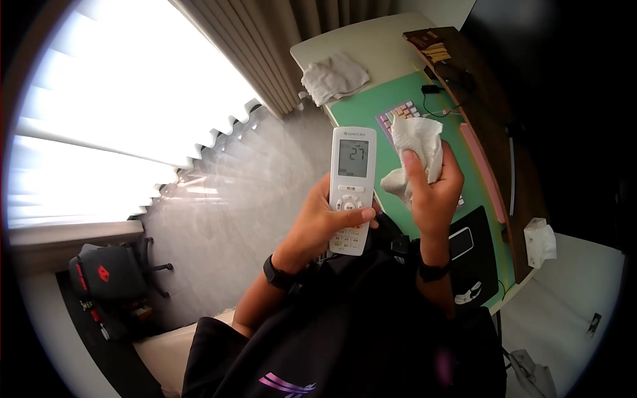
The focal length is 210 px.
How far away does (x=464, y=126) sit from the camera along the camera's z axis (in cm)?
57.8

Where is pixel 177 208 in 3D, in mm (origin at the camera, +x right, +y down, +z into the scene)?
(-1357, 42, 1613)

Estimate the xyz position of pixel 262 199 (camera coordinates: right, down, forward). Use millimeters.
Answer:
(-436, -34, 1530)

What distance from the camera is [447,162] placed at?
19.5 centimetres

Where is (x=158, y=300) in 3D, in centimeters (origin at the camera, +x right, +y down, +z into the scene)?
(-170.0, 100.9, 147.3)

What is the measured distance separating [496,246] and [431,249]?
63.5cm

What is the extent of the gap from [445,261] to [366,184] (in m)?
0.161

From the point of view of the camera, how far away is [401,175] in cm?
24.4

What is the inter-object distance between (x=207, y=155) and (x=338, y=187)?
1.755 m

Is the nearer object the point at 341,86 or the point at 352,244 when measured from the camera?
the point at 352,244

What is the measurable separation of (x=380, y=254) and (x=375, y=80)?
24.21 inches

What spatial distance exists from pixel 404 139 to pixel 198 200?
1808 mm

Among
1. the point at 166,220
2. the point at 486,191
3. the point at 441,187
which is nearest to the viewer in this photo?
the point at 441,187

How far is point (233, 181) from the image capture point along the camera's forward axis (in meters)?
1.540

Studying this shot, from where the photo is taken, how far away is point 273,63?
84.2 cm

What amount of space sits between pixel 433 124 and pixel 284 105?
1.267 m

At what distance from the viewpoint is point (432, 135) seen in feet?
0.629

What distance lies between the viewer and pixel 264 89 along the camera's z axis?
3.238 ft

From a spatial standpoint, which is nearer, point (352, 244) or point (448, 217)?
point (448, 217)

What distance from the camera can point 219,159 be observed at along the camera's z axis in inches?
61.98

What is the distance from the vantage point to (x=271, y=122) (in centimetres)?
157.9

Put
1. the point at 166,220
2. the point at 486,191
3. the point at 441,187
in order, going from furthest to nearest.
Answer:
the point at 166,220, the point at 486,191, the point at 441,187

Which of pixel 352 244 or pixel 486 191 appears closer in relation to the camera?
pixel 352 244
